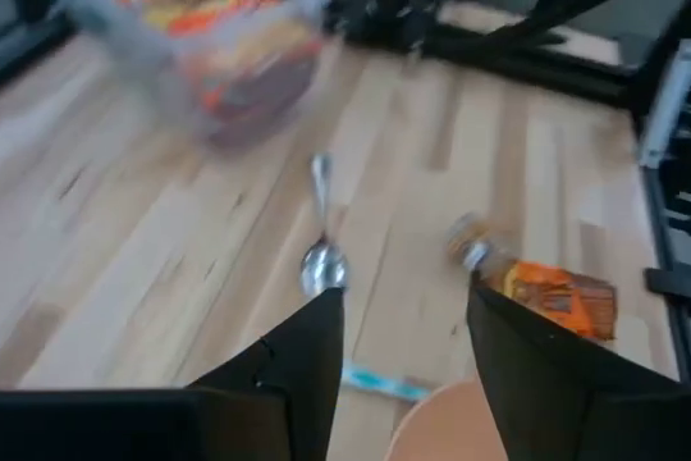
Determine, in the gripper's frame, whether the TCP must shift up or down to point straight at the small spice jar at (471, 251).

down

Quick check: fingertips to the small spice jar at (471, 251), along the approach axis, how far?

24.3 centimetres

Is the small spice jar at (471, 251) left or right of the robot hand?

right

